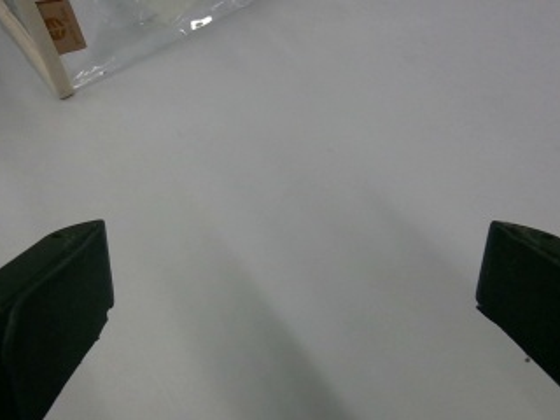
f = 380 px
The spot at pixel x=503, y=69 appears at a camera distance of 251 millimeters.
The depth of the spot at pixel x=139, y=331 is 172 millimeters.
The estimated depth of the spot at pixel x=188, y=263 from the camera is 188 millimeters.
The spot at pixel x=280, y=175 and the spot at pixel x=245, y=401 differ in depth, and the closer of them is the spot at pixel x=245, y=401.
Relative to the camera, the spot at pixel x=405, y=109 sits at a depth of 236 millimeters.
